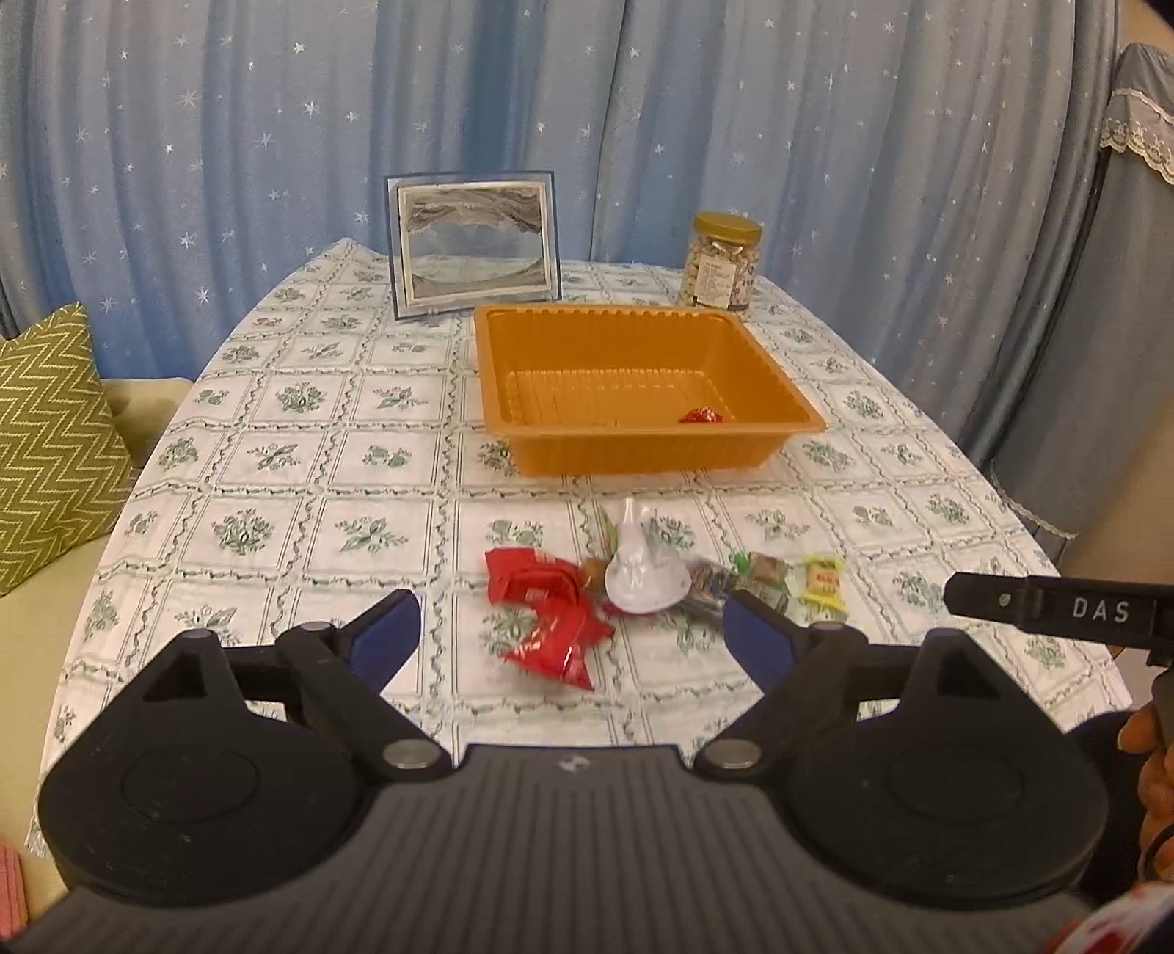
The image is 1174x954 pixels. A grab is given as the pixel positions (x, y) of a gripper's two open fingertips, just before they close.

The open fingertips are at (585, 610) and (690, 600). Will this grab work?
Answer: Yes

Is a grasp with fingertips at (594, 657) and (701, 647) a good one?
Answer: No

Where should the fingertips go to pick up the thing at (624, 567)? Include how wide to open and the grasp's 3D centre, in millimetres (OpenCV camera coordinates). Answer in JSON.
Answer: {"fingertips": [[591, 568], [696, 622]], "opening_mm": 73, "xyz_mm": [43, 79, 323]}

